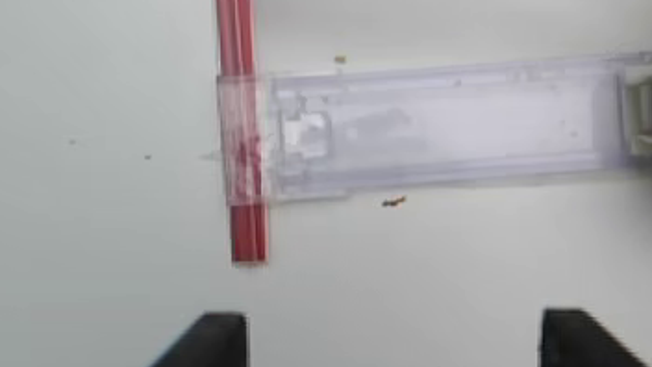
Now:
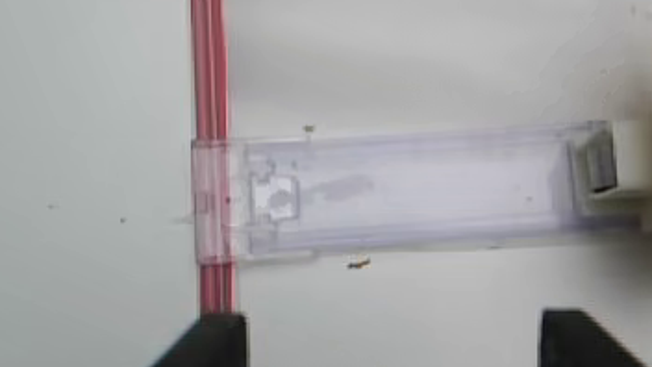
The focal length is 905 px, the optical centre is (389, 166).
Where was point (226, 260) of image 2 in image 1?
[257, 201]
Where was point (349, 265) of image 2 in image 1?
[384, 203]
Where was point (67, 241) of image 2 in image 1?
[92, 181]
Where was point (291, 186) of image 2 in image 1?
[323, 122]
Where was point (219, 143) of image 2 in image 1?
[246, 78]
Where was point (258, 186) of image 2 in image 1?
[288, 123]
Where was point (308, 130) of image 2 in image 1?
[339, 62]
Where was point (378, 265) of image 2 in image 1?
[415, 203]
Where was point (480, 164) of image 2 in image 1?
[523, 97]
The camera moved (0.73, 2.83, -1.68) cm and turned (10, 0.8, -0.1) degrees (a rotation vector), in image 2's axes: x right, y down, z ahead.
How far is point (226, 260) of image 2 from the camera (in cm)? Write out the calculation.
Same point in image 1: (257, 201)
Lens distortion: small
With the camera's turn undone = (257, 201) rotated by (-10, -0.8, 0.1) degrees = (241, 362)
Disparity in y = 362 - 260 = 102 px
Pixels from centre = 362 - 166 = 196 px
Depth = (focal length · move down - pixels from centre · move ahead) / disparity = (905 · 2.83 - 196 · (-1.68)) / 102 = (2561.15 - (-329.28)) / 102 = 2890.43 / 102 = 28.3 cm
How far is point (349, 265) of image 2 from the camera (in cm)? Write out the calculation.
Same point in image 1: (384, 203)
Lens distortion: small
With the camera's turn undone = (384, 203) rotated by (-10, -0.8, 0.1) degrees = (371, 364)
Disparity in y = 364 - 265 = 99 px
Pixels from centre = 364 - 166 = 198 px
Depth = (focal length · move down - pixels from centre · move ahead) / disparity = (905 · 2.83 - 198 · (-1.68)) / 99 = (2561.15 - (-332.64)) / 99 = 2893.79 / 99 = 29.2 cm
